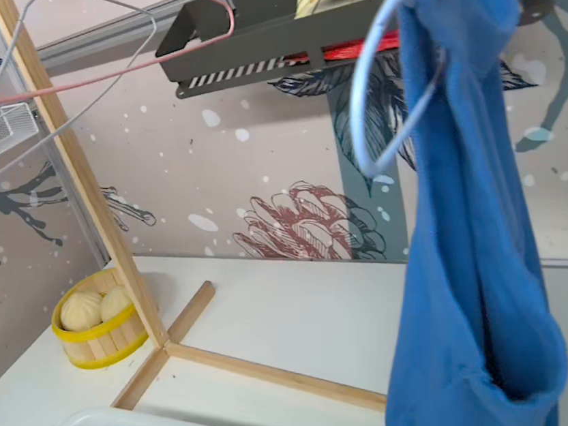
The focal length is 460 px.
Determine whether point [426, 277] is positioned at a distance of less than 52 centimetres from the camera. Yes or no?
yes
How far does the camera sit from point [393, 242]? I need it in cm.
Roughly 77.3 centimetres from the viewpoint.
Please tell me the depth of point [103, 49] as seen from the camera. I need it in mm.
Roughly 701 millimetres from the viewpoint.
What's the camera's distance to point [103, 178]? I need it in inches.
Roughly 36.1 inches from the viewpoint.
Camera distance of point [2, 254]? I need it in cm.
Around 77.4 centimetres.
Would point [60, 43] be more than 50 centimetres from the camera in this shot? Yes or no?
yes
